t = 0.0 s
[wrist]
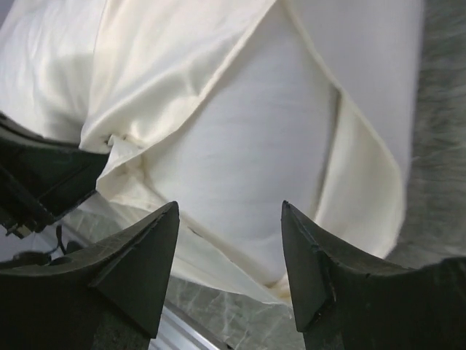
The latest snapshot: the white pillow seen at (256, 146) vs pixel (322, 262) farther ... The white pillow seen at (256, 146).
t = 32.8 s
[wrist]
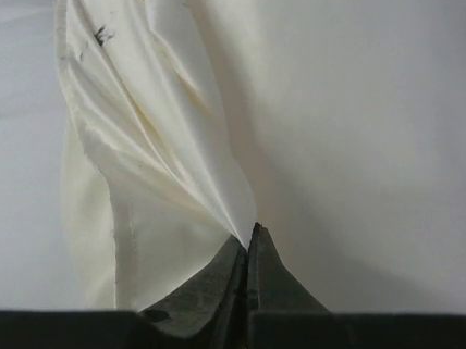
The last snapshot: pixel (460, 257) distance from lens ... 186mm.
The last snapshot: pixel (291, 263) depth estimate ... 204mm.
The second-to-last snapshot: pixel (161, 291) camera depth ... 117mm.
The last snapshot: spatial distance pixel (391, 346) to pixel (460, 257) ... 182mm.
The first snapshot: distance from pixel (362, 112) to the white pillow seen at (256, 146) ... 76mm.
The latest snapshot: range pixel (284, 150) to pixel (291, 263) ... 55mm.
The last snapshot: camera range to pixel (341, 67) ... 207mm.
